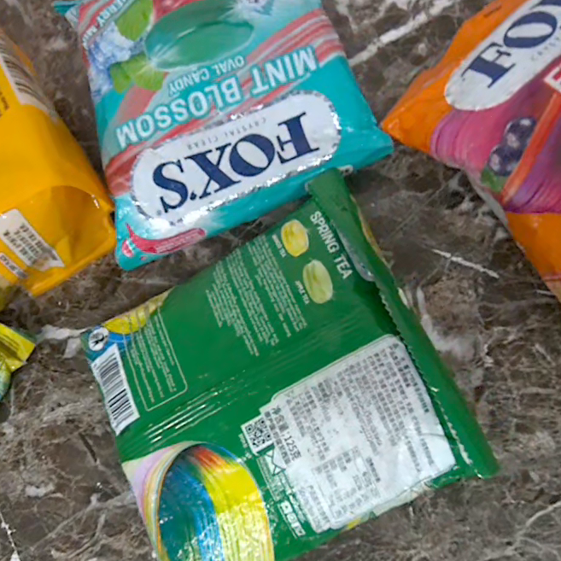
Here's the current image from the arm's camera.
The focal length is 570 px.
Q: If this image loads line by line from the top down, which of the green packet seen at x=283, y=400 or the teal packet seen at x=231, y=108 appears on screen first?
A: The teal packet.
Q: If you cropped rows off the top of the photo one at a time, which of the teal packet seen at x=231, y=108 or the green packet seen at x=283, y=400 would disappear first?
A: The teal packet.
